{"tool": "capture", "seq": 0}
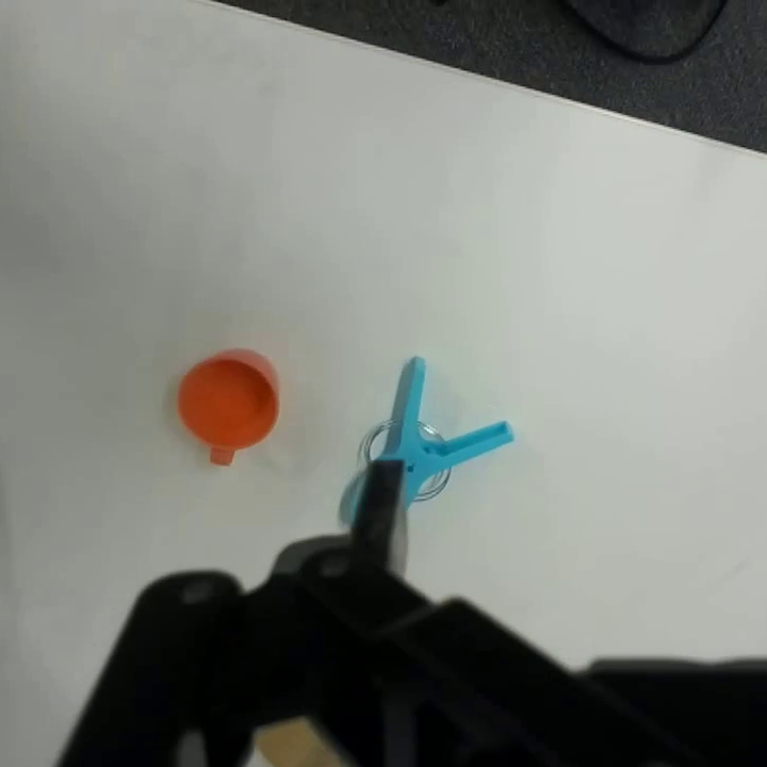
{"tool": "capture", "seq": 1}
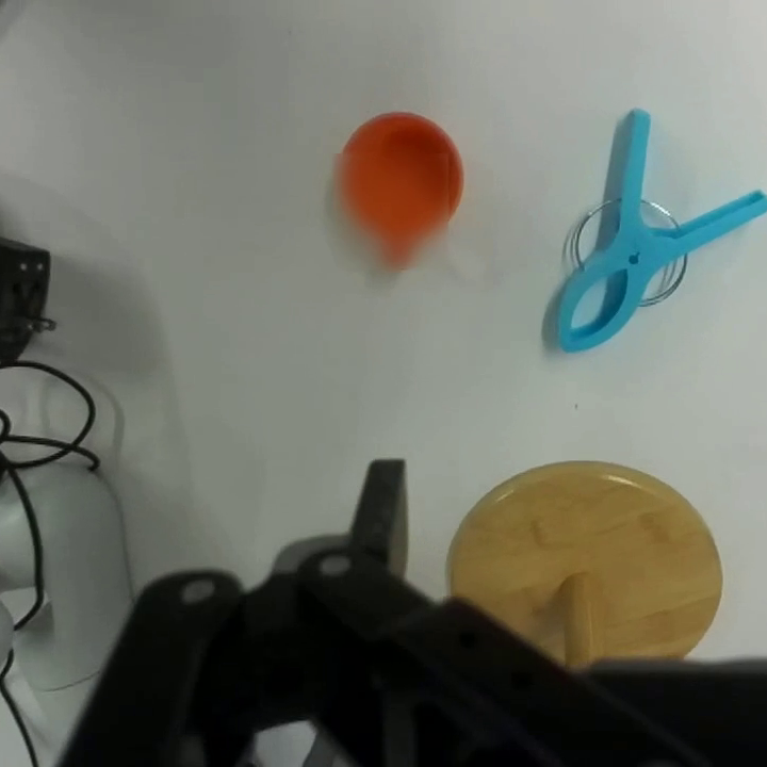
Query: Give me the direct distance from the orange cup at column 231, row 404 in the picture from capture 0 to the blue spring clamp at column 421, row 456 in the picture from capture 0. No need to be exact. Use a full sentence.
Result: The 3D distance between the orange cup at column 231, row 404 in the picture from capture 0 and the blue spring clamp at column 421, row 456 in the picture from capture 0 comes to 0.12 metres.
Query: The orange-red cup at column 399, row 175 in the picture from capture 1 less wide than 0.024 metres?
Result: Nope.
